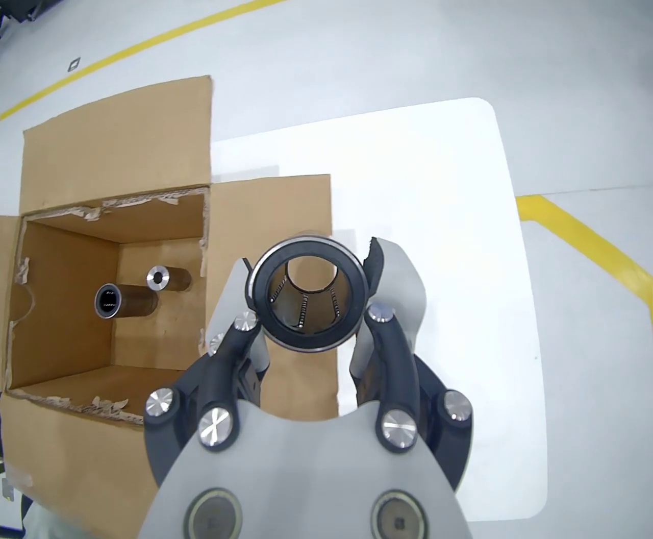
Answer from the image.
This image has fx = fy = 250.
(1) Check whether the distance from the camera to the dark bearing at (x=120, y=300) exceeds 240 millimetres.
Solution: Yes
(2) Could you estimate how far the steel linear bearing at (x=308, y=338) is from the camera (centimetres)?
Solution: 9.7 centimetres
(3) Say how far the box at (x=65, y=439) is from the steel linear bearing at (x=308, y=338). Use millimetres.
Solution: 327 millimetres
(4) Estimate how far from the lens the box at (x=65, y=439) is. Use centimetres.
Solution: 22.6 centimetres
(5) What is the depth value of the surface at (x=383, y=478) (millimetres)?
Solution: 50 millimetres
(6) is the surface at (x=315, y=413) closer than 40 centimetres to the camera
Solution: Yes
